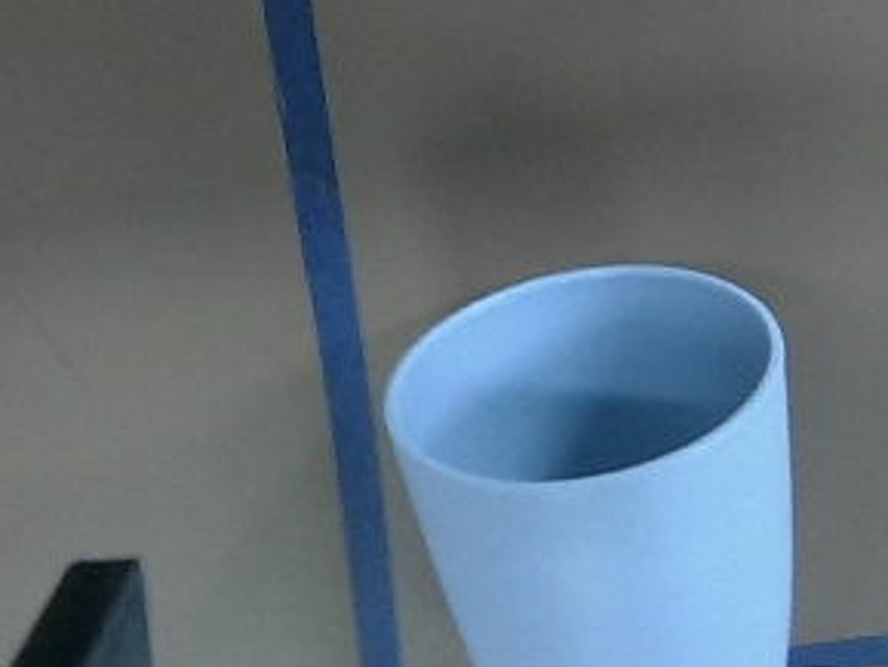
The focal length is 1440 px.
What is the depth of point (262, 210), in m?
0.309
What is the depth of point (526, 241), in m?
0.315
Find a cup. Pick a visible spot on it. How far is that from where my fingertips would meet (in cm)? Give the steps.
Where the fingertips would meet: pixel (570, 602), depth: about 15.9 cm
Cup: pixel (588, 425), depth: about 32.4 cm
Forward = object depth - fingertip depth = 32.4 - 15.9 = 16.5 cm
Right of the fingertips: about 1.6 cm
Down from the fingertips: about 0.0 cm
Total distance = sqrt(forward^2 + right^2 + down^2) = sqrt(16.5^2 + 1.6^2 + 0.0^2) = 16.6 cm
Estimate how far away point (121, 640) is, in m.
0.135
